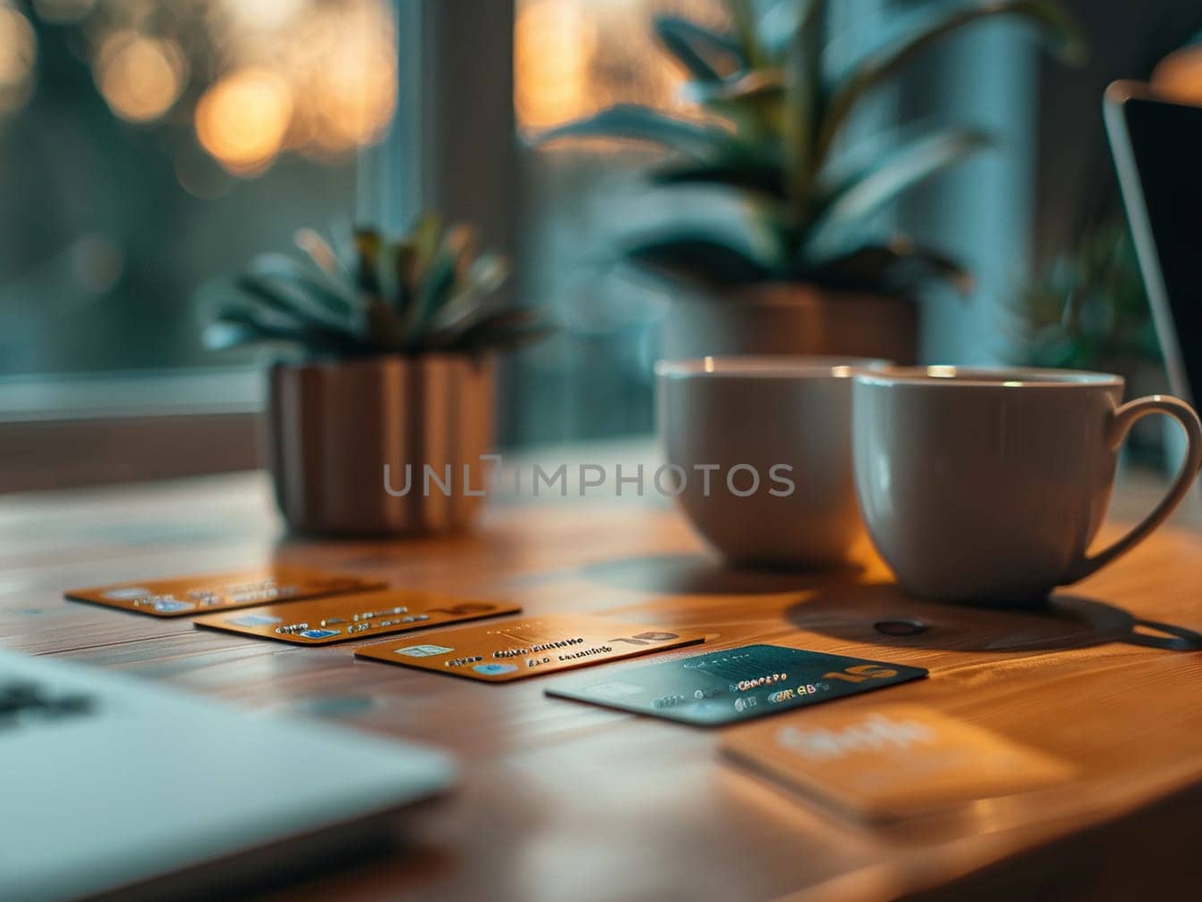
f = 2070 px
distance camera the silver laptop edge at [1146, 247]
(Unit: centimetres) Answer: 81.0
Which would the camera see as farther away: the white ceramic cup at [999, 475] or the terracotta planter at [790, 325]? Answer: terracotta planter
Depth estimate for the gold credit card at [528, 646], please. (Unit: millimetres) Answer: 580
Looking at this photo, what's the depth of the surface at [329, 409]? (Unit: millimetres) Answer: 764
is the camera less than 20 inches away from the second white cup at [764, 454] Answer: no
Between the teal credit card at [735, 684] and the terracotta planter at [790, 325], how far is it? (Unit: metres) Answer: 0.373
